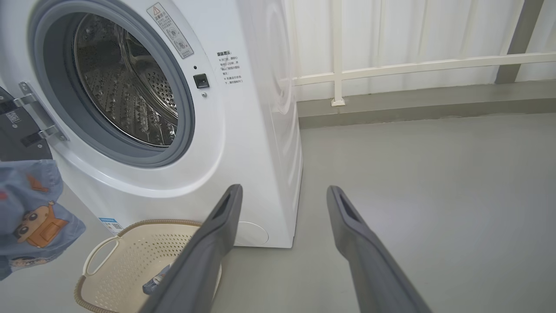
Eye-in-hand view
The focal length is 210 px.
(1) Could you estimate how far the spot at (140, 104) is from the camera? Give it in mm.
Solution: 569 millimetres.
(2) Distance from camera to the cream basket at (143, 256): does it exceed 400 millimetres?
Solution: Yes.
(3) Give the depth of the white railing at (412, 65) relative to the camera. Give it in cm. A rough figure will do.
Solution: 97 centimetres.
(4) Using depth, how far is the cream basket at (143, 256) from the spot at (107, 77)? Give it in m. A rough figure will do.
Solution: 0.47 metres.
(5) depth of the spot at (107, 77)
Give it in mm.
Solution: 512 millimetres.
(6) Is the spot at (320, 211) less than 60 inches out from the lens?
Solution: Yes.
